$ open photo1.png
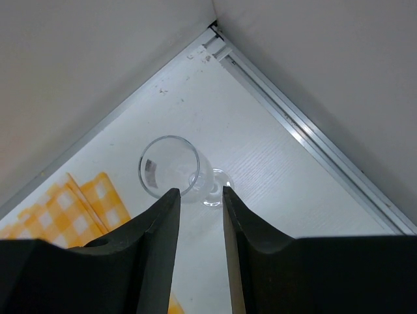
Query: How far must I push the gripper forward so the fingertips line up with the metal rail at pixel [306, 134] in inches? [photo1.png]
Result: 8.9
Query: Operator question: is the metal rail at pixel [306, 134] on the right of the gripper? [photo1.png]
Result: yes
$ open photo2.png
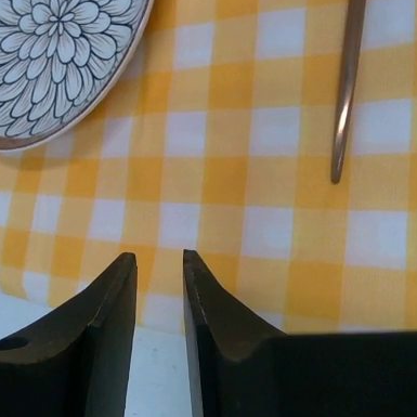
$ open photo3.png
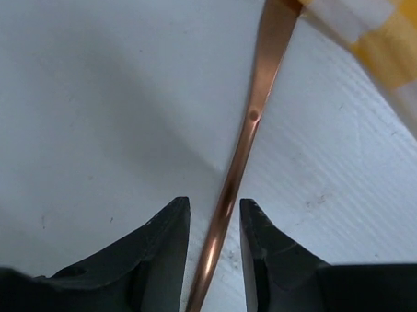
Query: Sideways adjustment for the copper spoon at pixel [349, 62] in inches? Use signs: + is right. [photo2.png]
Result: 3.6
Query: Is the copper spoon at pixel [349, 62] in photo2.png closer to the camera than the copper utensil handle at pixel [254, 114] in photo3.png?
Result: no
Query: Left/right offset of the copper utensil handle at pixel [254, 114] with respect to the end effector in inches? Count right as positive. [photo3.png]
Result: 0.6
